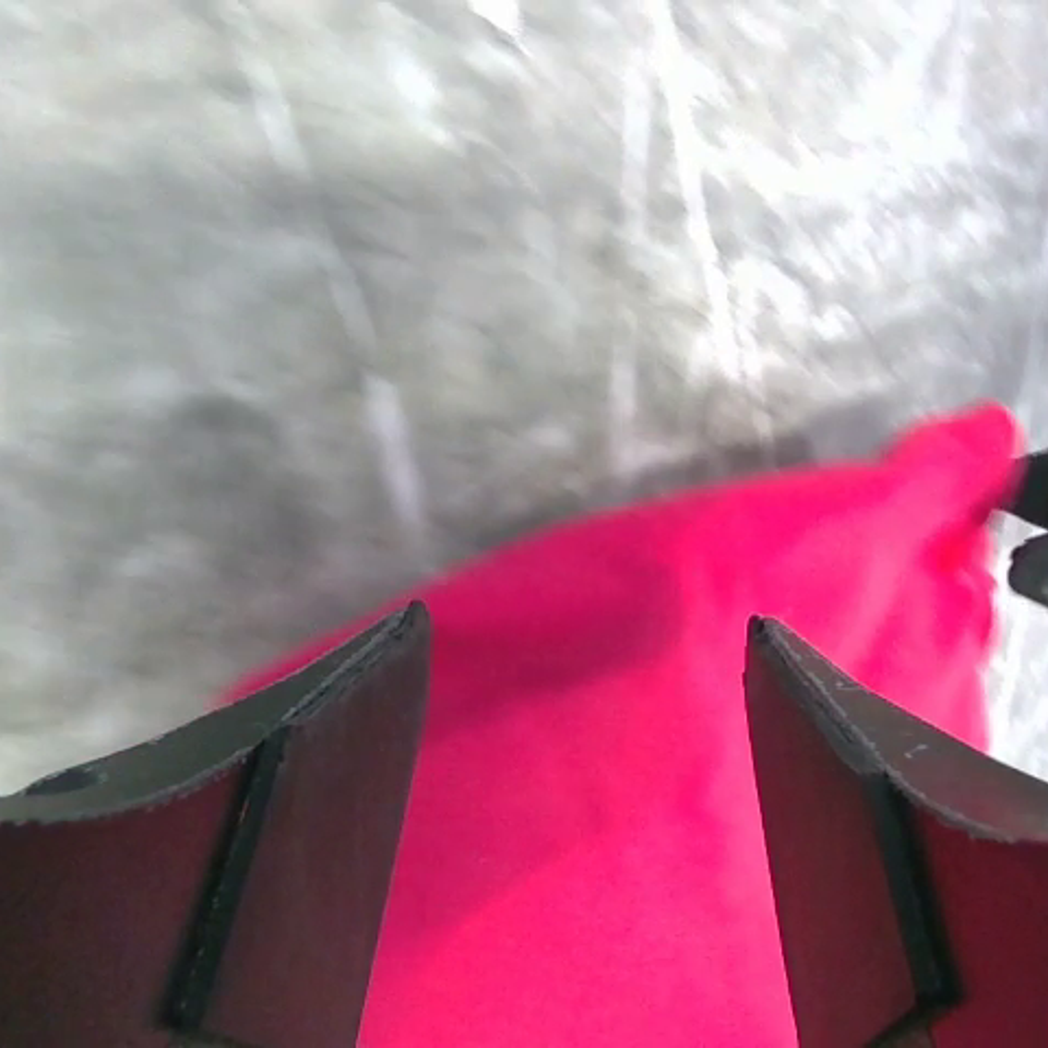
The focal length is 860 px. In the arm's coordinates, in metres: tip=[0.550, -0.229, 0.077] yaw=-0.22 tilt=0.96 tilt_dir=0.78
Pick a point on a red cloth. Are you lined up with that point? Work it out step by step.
Red cloth: pixel (581, 896)
Where the gripper would land, going straight down: (495, 600)
Gap right in the picture: about 0.018 m
Gap up in the picture: about -0.068 m
Picture right, in the arm's axes = (cos(yaw), sin(yaw)) = (cos(-0.22), sin(-0.22)) = (0.976, -0.218)
Picture up, in the arm's axes = (-sin(yaw), cos(yaw)) = (0.218, 0.976)
Move = gap right * picture right + gap up * picture up = 0.018 * (0.976, -0.218) + (-0.068) * (0.218, 0.976) = (0.003, -0.070) m
Goal = tip + move = (0.550, -0.229) + (0.003, -0.070) = (0.553, -0.299) m
Length of the move = sqrt(0.003^2 + (-0.070)^2) = 0.070 m
Lined up (within 0.02 m)? 0.070 >= 0.02, so no
